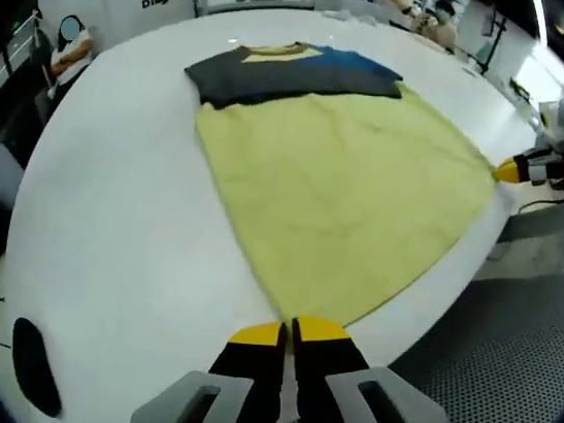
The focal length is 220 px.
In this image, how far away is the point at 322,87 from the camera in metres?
0.251

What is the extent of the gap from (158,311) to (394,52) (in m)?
0.767

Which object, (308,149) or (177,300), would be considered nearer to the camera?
(177,300)

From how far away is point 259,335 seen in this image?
0.293 feet

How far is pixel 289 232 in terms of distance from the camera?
0.497 ft

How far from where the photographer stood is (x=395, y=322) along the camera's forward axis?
0.123 meters

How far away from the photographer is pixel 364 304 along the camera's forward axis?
129 mm

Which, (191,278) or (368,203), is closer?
(191,278)

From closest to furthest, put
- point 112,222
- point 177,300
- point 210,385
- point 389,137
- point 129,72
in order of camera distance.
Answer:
1. point 210,385
2. point 177,300
3. point 112,222
4. point 389,137
5. point 129,72

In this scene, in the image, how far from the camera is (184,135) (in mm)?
198

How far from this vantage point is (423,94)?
1.014 ft

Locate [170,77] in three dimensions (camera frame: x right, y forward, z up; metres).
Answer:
(-0.181, 0.273, 0.217)

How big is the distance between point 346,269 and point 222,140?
0.505 ft

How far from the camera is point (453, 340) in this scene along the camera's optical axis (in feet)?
0.365

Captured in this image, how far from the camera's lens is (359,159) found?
0.629ft

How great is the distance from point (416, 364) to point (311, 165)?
0.593ft

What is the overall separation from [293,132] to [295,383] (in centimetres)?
20.6

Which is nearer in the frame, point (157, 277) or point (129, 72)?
point (157, 277)

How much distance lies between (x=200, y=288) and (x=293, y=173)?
0.368 ft

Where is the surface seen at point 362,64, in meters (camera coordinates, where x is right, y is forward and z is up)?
(0.148, 0.324, 0.278)

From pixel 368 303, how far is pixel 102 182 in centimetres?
26.0

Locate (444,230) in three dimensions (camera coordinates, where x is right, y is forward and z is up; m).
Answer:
(0.150, 0.161, -0.016)

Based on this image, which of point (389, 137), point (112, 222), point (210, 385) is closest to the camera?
point (210, 385)
